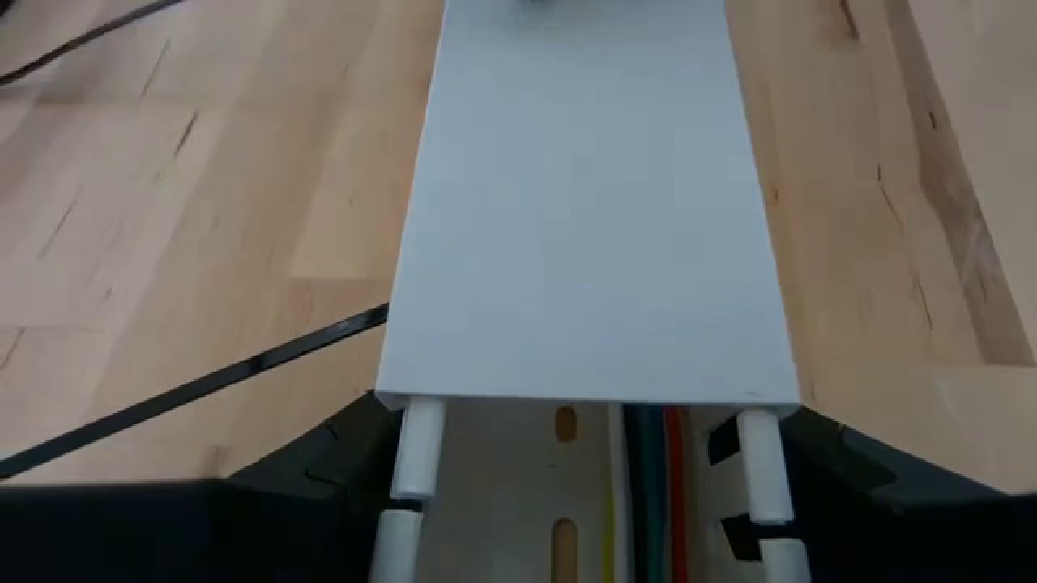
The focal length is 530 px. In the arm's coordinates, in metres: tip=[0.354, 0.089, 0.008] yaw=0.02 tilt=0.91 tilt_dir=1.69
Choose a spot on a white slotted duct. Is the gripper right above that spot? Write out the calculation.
White slotted duct: at (499, 494)
Spot straight below the gripper: (571, 388)
Error right in the picture ≈ -0.017 m
Error up in the picture ≈ -0.018 m
Picture right, in the arm's axes = (cos(yaw), sin(yaw)) = (cos(0.02), sin(0.02)) = (1.000, 0.020)
Picture up, in the arm's axes = (-sin(yaw), cos(yaw)) = (-0.020, 1.000)
Move = error right * picture right + error up * picture up = -0.017 * (1.000, 0.020) + (-0.018) * (-0.020, 1.000) = (-0.017, -0.018) m
Goal = tip + move = (0.354, 0.089) + (-0.017, -0.018) = (0.337, 0.071) m
Length of the move = sqrt((-0.017)^2 + (-0.018)^2) = 0.025 m
Lined up (within 0.02 m)? 0.025 >= 0.02, so no
